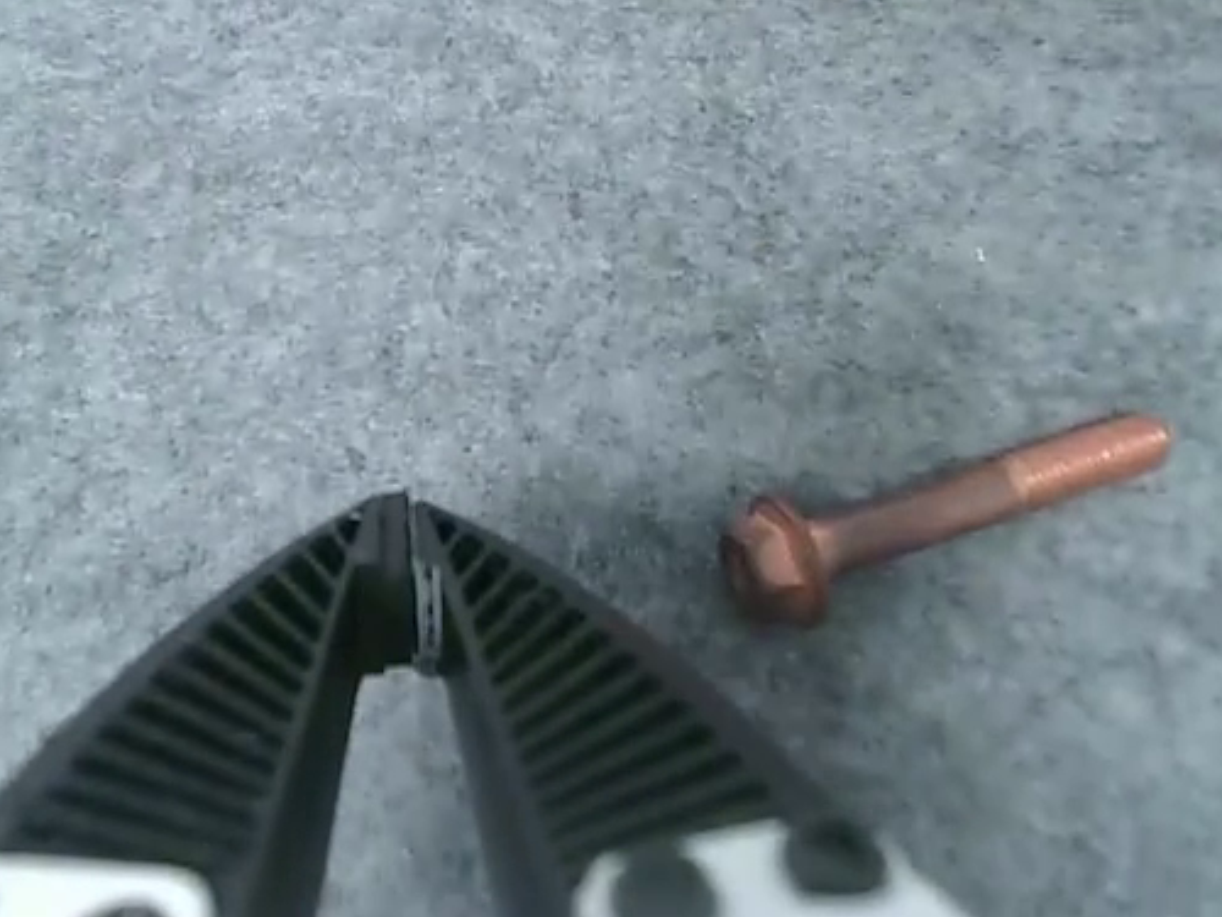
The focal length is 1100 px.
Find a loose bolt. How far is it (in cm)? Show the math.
Position in the image: (934, 514)
Edge pixels: (727, 574), (1091, 490)
Span in the image = √((1091 − 727)² + (574 − 490)²) = 374 px
Physical span ≈ 6.1 cm
Distance from the camera = focal length × physical span ÷ span in the image = 1100 × 6.1 ÷ 374 = 17.9 cm
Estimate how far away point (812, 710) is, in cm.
16.7
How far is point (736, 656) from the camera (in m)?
0.171
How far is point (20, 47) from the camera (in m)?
0.237
